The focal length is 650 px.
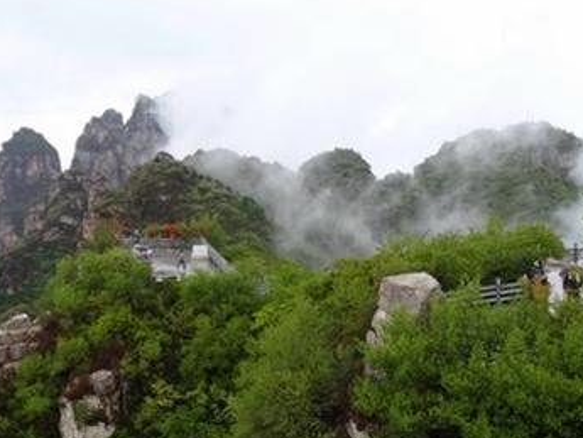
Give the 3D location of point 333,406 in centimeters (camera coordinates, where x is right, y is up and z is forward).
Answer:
(107, -484, 1629)

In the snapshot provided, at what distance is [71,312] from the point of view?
27071 mm

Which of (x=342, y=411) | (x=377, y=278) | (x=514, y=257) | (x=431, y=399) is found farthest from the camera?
(x=514, y=257)

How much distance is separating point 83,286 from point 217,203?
4780cm

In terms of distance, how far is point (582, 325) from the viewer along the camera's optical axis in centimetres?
1387

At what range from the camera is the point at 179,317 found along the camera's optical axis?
26716 millimetres

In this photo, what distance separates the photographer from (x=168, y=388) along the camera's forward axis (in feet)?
79.5

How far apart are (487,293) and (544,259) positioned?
16.8ft

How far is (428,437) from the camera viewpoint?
13800mm

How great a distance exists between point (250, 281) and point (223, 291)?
126 cm

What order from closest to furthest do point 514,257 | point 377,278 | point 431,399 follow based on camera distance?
point 431,399 < point 377,278 < point 514,257

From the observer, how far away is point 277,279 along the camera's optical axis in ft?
88.7

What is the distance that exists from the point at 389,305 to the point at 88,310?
15.3 m

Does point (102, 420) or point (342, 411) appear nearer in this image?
point (342, 411)

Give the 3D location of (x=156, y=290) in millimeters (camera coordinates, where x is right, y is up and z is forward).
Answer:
(-5989, -3186, 28117)

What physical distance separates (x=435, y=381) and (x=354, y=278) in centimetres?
604

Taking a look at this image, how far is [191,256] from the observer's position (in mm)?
40589

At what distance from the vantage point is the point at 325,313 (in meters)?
18.4

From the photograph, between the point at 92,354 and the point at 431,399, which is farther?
the point at 92,354

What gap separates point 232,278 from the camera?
27.5 m

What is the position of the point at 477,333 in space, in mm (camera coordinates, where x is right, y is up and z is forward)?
(4130, -2601, 14468)

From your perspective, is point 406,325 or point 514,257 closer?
point 406,325

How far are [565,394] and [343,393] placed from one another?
18.5ft
